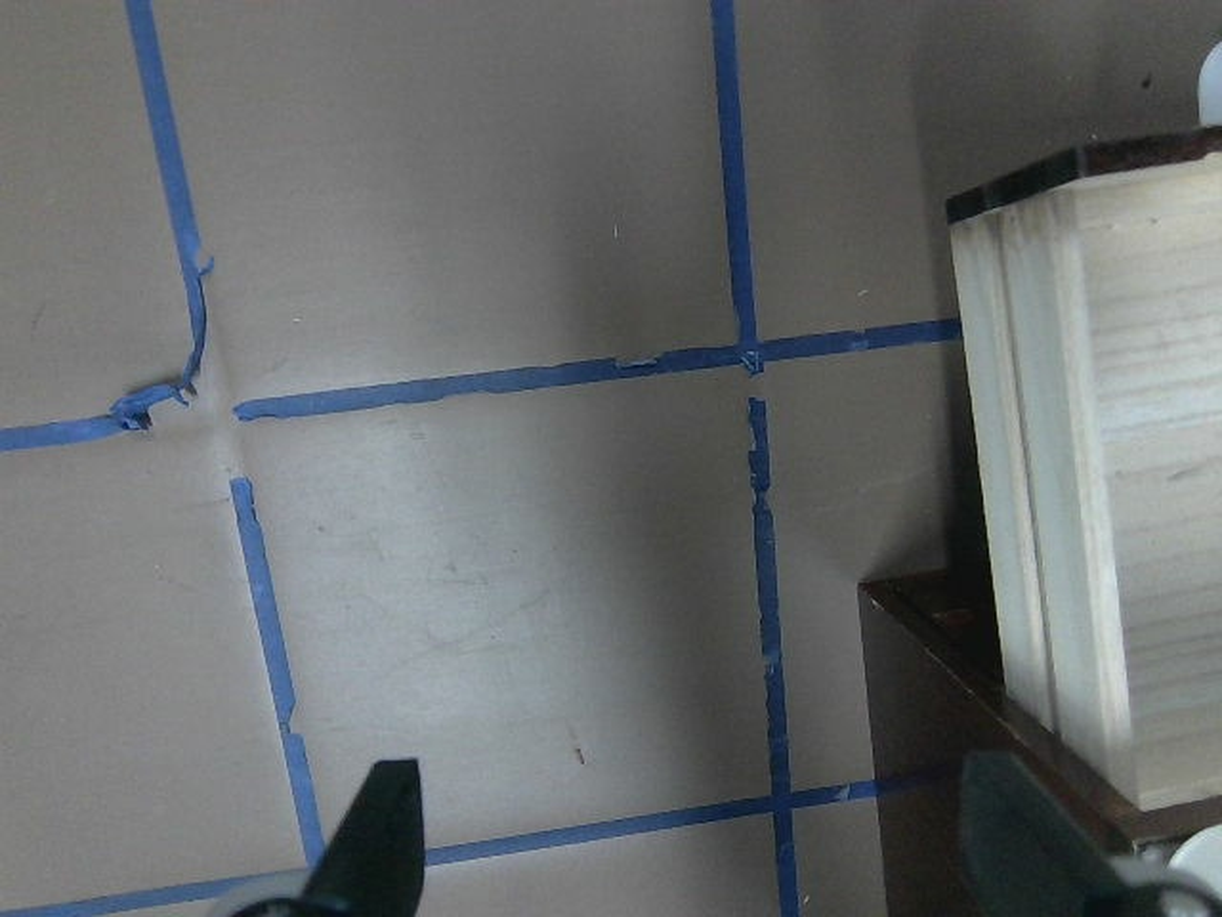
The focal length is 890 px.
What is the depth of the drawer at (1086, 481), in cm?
27.3
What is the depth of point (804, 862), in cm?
47.6
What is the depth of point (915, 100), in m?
0.399
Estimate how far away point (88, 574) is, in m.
0.406
